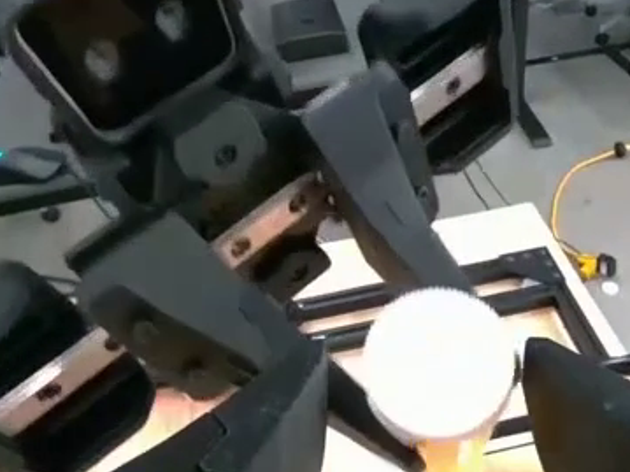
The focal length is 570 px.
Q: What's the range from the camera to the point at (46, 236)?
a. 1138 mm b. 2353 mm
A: b
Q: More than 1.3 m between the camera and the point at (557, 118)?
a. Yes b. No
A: a
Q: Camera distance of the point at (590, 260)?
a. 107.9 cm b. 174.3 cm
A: b
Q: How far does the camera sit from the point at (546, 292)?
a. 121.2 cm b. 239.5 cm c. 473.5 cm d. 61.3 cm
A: d
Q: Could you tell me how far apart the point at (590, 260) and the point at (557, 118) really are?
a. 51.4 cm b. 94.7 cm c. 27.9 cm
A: b
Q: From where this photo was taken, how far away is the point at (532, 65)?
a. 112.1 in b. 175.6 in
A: a
